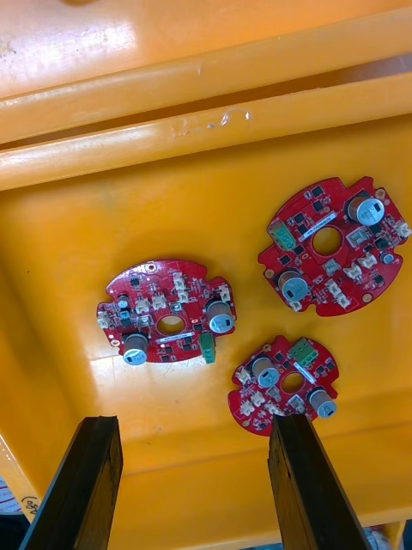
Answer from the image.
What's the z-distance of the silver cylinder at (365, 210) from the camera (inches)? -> 7.6 inches.
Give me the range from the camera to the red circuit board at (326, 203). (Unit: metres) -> 0.208 metres.
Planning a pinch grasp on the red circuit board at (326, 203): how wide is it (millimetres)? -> 91 millimetres.
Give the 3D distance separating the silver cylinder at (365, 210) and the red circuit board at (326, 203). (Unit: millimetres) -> 23 millimetres.
